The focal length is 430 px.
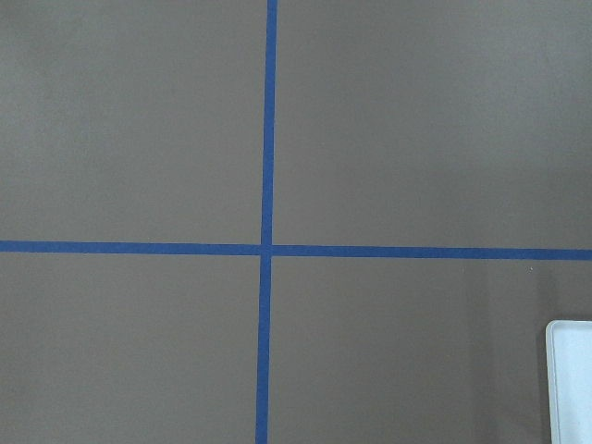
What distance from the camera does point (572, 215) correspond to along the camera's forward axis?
0.405m

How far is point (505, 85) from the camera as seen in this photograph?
1.401 ft

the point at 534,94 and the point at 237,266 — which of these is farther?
the point at 534,94

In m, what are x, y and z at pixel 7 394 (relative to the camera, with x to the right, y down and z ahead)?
(-0.244, 0.144, 0.361)

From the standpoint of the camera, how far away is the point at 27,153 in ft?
1.312

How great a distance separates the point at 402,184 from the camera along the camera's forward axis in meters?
0.405

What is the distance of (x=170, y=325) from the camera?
1.232ft

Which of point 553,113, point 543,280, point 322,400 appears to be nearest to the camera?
point 322,400

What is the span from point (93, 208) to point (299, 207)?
0.187 metres

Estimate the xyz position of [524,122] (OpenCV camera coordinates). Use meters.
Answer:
(0.223, -0.100, 0.420)

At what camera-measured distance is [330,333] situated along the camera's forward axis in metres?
0.378

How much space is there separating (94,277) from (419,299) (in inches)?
11.40

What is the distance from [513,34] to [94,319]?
48.8cm

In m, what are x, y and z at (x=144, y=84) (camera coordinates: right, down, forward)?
(-0.147, -0.135, 0.416)

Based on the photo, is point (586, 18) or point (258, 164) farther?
point (586, 18)

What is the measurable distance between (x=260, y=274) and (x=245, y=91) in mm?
178

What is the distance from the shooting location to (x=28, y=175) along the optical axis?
396mm

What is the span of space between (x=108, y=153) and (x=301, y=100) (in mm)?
188

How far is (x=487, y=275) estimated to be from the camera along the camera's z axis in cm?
39.2

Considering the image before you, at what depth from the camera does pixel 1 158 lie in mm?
398

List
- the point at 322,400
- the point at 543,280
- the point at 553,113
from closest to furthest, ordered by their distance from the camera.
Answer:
the point at 322,400 → the point at 543,280 → the point at 553,113

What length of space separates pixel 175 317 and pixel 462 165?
11.83 inches

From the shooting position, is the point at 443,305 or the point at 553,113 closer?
the point at 443,305
